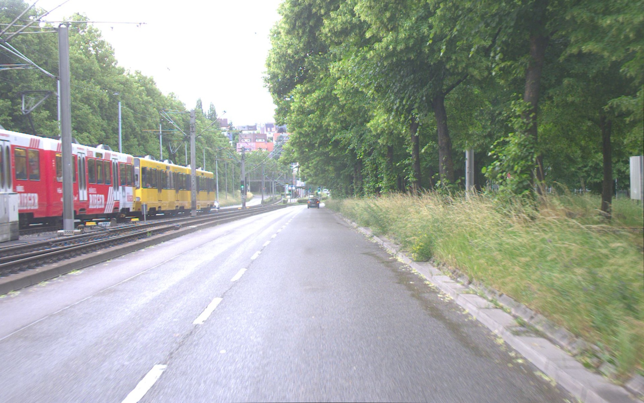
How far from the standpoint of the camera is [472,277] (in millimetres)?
17102

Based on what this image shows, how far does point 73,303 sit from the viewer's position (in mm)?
14888

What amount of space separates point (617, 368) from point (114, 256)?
56.1 ft

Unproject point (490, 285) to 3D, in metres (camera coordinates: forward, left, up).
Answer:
(15.47, -2.29, -1.17)

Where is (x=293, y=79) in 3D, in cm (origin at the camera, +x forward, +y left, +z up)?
(3906, 90, 399)

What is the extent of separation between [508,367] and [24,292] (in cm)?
883

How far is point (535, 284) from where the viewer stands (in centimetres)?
1115

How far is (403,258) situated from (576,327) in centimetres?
1441

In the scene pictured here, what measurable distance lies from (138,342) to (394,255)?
14.6m

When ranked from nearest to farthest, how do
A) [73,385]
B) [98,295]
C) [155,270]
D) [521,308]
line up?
[73,385]
[521,308]
[98,295]
[155,270]

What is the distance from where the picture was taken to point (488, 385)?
8.95 metres

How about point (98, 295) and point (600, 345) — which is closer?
point (600, 345)

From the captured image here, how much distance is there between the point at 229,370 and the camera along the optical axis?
9.57m

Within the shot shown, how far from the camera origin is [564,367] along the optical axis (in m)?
8.96

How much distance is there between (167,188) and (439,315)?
55.9 meters

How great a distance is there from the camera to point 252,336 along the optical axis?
38.2ft

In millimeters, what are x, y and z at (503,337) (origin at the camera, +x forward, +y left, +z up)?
(11643, -1860, -1406)

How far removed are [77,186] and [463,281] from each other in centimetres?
2572

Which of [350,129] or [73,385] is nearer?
[73,385]

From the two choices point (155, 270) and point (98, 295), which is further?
point (155, 270)

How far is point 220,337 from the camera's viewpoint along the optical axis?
11558 mm

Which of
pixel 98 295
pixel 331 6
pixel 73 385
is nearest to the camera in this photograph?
pixel 73 385

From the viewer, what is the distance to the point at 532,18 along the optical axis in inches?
768
